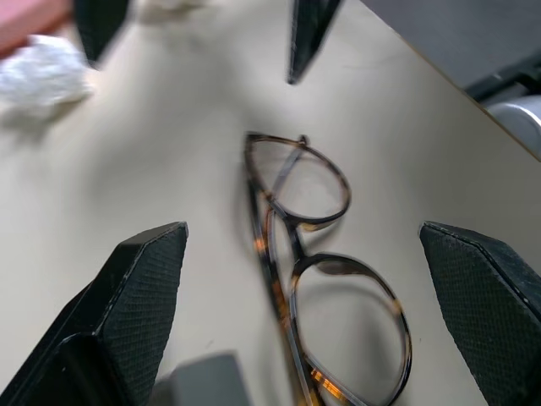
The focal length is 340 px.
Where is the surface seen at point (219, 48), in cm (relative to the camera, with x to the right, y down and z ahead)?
(-3.6, -10.5, 22.3)

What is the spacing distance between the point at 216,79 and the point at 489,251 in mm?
181

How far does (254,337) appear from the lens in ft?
0.424

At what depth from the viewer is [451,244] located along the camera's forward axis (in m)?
0.085

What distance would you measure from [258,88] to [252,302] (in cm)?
12.4

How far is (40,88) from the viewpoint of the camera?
197 mm

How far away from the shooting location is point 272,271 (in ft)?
0.466

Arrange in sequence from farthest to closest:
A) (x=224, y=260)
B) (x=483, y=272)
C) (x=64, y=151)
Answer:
(x=64, y=151)
(x=224, y=260)
(x=483, y=272)

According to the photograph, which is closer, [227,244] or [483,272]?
[483,272]

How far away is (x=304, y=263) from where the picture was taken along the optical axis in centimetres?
14.1

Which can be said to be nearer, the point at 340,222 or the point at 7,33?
the point at 340,222

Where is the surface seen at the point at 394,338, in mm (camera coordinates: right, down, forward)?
(44, 49, 121)

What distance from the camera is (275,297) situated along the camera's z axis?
136 millimetres

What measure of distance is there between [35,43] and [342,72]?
0.612 feet

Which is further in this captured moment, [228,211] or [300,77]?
[228,211]

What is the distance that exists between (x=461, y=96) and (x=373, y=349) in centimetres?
13.7

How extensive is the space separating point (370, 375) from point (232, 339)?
5.2 cm

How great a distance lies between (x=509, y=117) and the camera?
292 millimetres

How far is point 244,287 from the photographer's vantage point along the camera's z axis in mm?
140

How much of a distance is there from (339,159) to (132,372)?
129mm

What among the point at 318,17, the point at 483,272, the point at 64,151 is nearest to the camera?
the point at 483,272

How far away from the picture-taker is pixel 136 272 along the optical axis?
7.0 cm

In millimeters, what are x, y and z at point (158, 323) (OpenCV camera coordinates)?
(-27, 28, 77)
